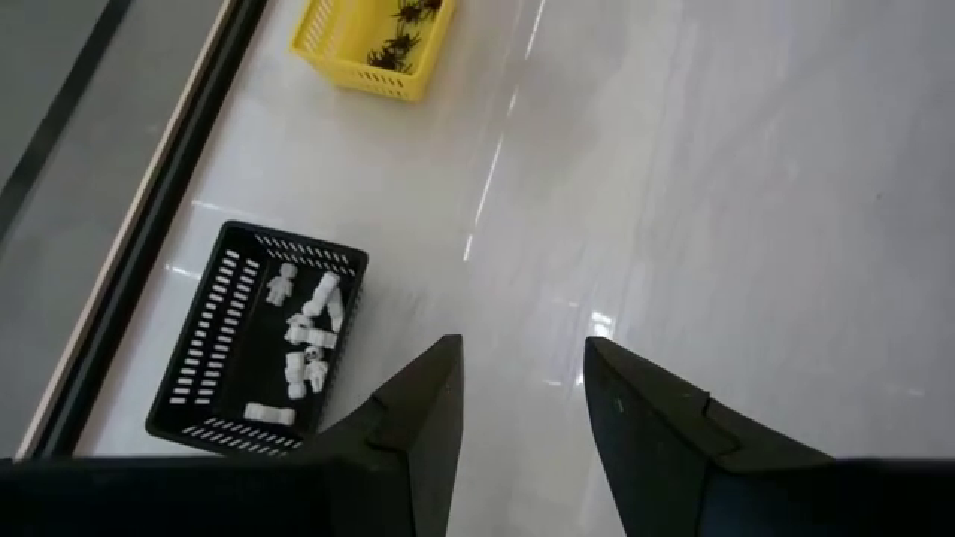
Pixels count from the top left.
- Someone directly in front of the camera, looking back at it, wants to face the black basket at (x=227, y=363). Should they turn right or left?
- Right
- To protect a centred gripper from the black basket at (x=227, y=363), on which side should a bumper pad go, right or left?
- Left
